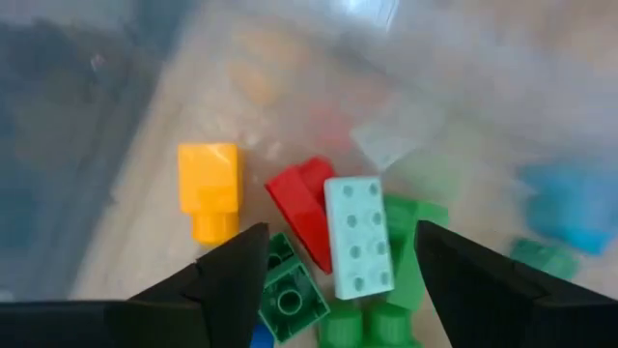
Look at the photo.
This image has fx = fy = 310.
Rotate this picture by 180°. Which side is the yellow block at (208, 188) on relative to the mint block at (357, 237), left or right?
A. left
B. right

B. right

A curtain drawn sideways across the camera's view hides the yellow block at (208, 188) sooner than the mint block at (357, 237). Was it drawn from the left or right?
A. left
B. right

A. left

